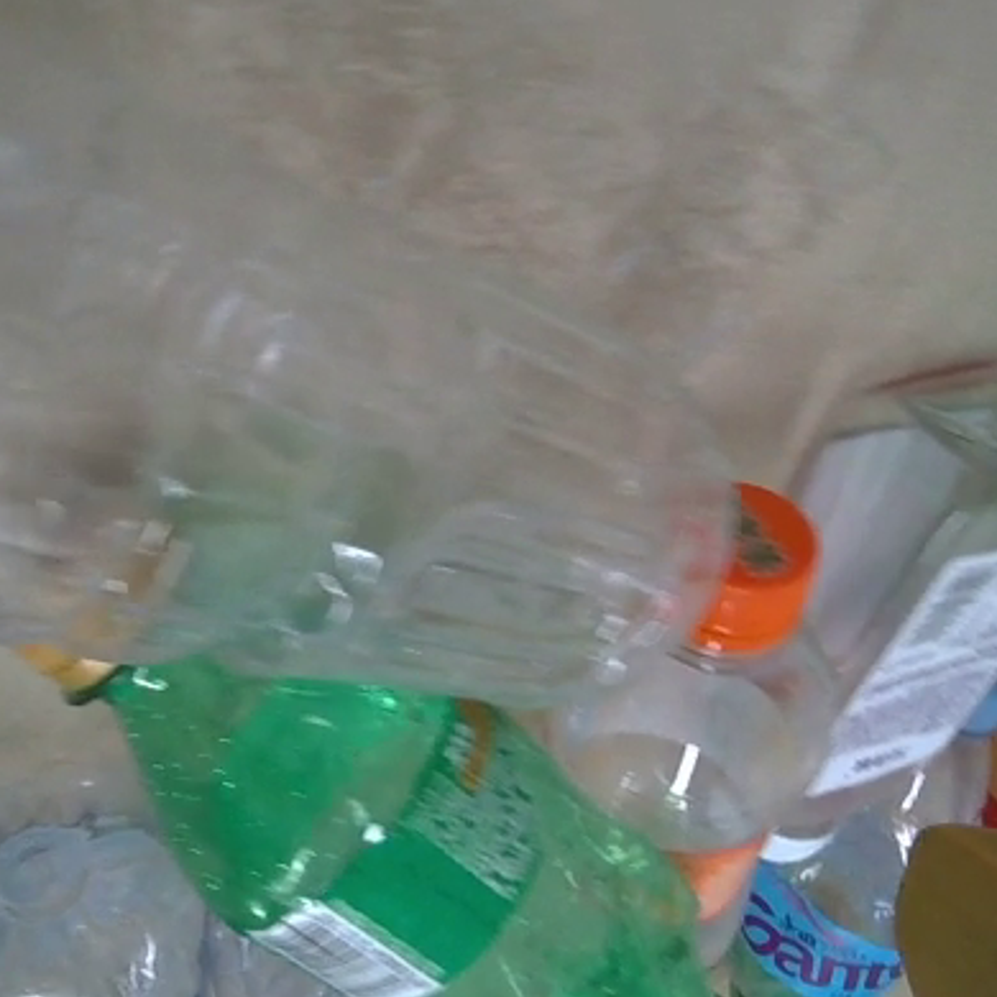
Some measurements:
Tell me whether the green bottle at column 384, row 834 is left or right of the orange cap at column 760, row 604 in the image. left
Down or up in the picture: which way must the green bottle go to end up at the orange cap at column 760, row 604? up
Advancing 1 in: do the gripper fingertips pass the green bottle? Answer yes or no. no
